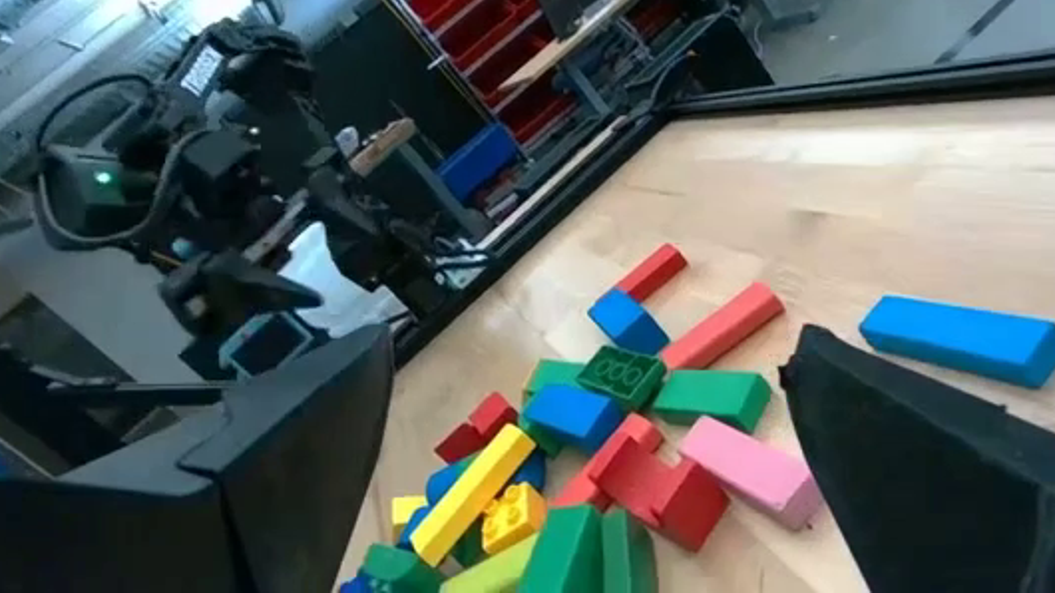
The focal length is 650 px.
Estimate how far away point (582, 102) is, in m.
3.665
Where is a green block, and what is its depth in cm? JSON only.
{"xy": [723, 395], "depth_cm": 33.0}
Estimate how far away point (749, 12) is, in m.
3.842
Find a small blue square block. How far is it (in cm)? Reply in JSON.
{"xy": [582, 414], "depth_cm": 37.6}
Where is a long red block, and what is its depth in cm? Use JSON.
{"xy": [755, 307], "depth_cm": 37.5}
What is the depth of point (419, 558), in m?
0.367
